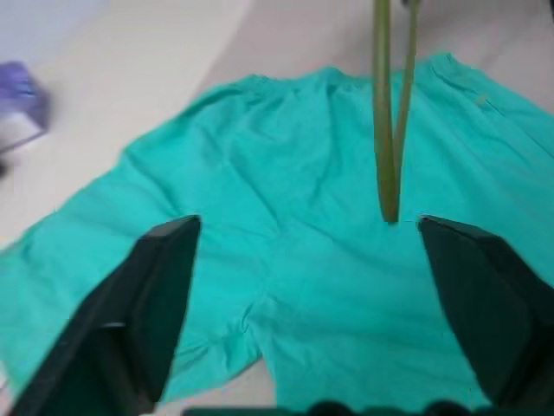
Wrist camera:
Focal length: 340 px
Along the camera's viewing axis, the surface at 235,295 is 23.8 cm out.
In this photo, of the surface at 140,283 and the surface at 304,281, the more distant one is the surface at 304,281.
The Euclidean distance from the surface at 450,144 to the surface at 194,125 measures 24.1 cm.
